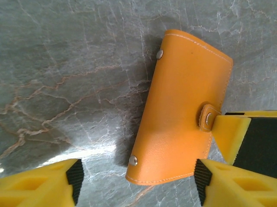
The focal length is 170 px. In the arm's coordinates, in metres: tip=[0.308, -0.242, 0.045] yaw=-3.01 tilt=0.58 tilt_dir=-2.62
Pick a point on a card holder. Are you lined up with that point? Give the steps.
Card holder: pixel (182, 107)
Spot straight below the gripper: (114, 143)
Error right in the picture ≈ 0.043 m
Error up in the picture ≈ 0.026 m
Picture right, in the arm's axes = (cos(yaw), sin(yaw)) = (cos(-3.01), sin(-3.01)) = (-0.991, -0.131)
Picture up, in the arm's axes = (-sin(yaw), cos(yaw)) = (0.131, -0.991)
Move = error right × picture right + error up × picture up = 0.043 × (-0.991, -0.131) + 0.026 × (0.131, -0.991) = (-0.039, -0.031) m
New position = tip + move = (0.308, -0.242) + (-0.039, -0.031) = (0.269, -0.273) m
Distance to move = √((-0.039)² + (-0.031)²) = 0.050 m
Lined up (within 0.02 m)? 0.050 ≥ 0.02, so no
